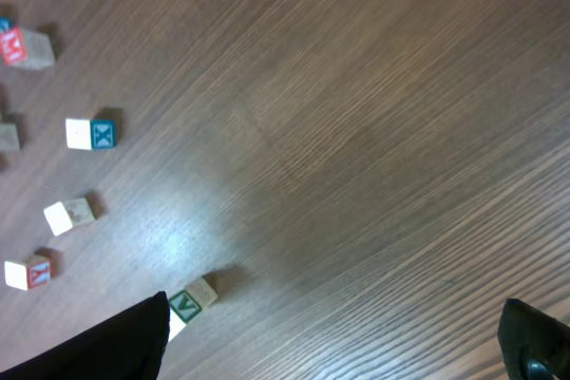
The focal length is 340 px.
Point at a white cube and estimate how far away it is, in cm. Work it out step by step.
Position in the image: (69, 214)
Edges: (64, 202), (73, 227)
Span in pixels = √((73 − 64)² + (227 − 202)²) = 27 px
True span ≈ 2.9 cm
Depth = focal length × true span / span in pixels = 340 × 2.9 / 27 = 36.5 cm
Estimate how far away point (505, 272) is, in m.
0.30
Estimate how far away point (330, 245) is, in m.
0.34
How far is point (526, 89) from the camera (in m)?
0.28
